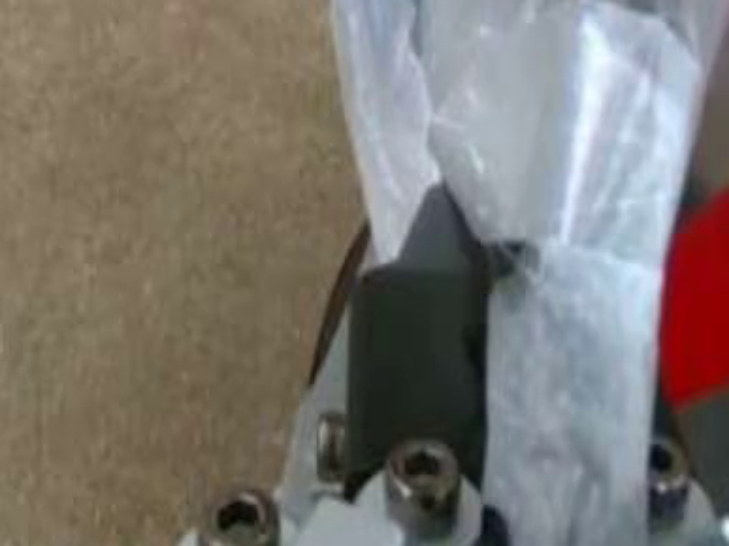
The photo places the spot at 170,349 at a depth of 0.434m.
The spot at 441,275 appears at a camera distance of 0.113m.
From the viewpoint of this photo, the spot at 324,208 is 0.487m away.
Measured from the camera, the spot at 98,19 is 0.477m away.
